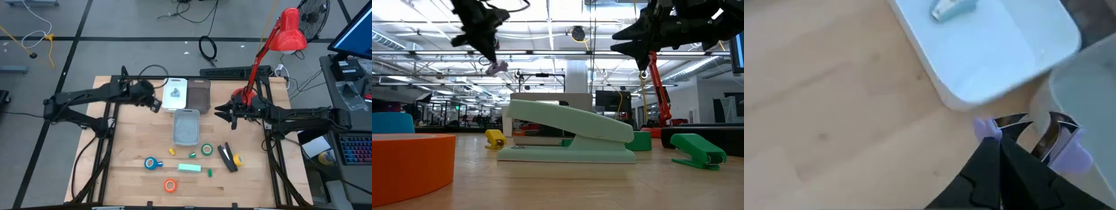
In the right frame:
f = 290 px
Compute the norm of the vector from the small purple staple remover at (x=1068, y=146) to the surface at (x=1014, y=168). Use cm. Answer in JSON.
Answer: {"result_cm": 7.0}
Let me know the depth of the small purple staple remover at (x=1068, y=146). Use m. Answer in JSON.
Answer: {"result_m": 0.132}
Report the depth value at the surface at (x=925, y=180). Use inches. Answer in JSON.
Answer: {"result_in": 11.7}
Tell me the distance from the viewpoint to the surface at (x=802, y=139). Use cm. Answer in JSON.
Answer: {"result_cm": 30.3}
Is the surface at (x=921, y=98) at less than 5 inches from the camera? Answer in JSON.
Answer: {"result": false}
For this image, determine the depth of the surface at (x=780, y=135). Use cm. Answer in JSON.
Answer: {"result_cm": 30.3}
